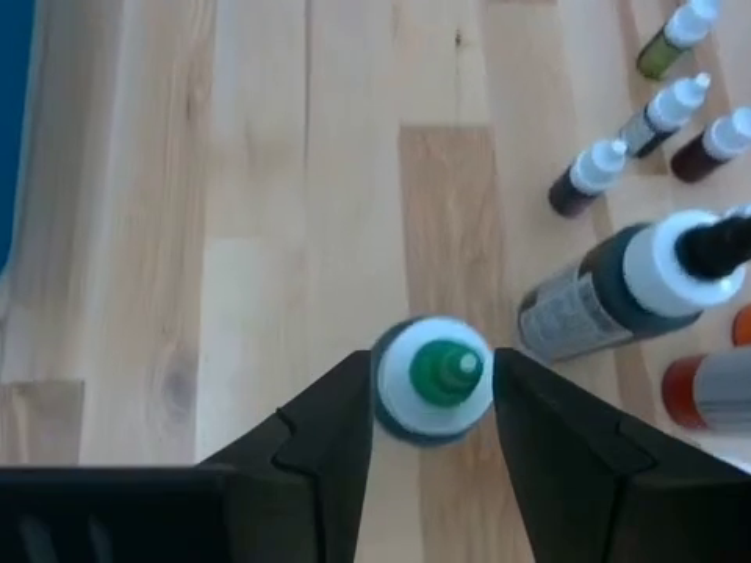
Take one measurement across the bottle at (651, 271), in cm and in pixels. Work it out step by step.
Real span ~ 3.1 cm
Endpoints: (636, 226), (671, 330)
Apparent span = sqrt((671 - 636)**2 + (330 - 226)**2) = 110 px
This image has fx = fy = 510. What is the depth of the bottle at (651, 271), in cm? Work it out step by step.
Depth = focal length * real span / apparent span = 510 * 3.1 / 110 = 14.4 cm
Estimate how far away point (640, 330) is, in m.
0.15
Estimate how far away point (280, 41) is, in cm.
24.8
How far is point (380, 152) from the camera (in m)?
0.24
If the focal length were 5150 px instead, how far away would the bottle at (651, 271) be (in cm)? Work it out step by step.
Depth = focal length * real span / apparent span = 5150 * 3.1 / 110 = 145.1 cm
